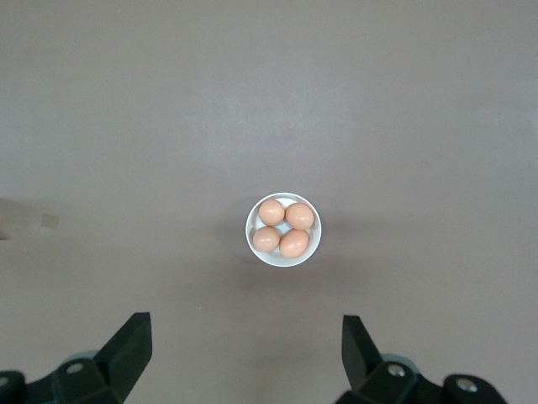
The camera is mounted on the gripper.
Say the depth of the egg @ <294, 243>.
1) 96.1 cm
2) 52.1 cm
3) 177.4 cm
4) 28.2 cm
2
How far ahead, along the approach direction, is the bowl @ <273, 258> from the gripper fingers?
1) 17.7 cm
2) 36.4 cm
2
Does the bowl appear on the left or right relative to the tool tip?
1) right
2) left
1
What lateral correction lines the TCP up with the egg @ <294, 243>?
1) 5.2 cm right
2) 5.2 cm left
1
